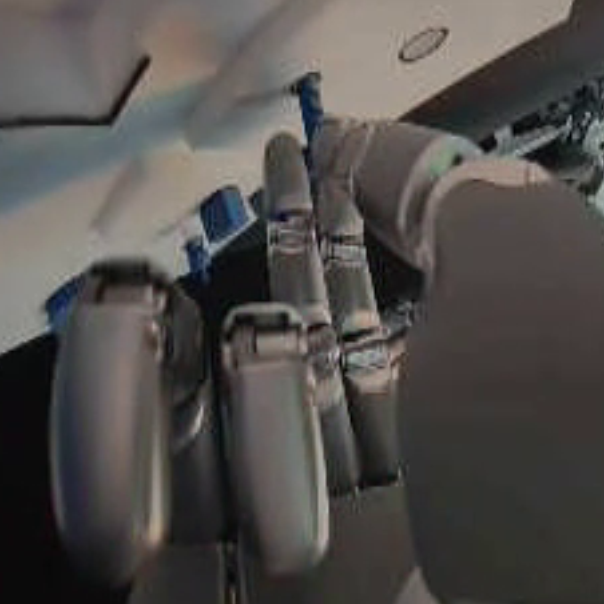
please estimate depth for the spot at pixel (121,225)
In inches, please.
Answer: 7
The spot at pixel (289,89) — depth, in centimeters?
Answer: 13
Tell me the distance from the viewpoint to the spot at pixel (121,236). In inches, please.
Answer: 7
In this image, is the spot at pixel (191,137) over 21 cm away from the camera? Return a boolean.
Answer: False
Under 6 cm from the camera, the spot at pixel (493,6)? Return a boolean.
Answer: False
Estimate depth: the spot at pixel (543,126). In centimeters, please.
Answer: 113
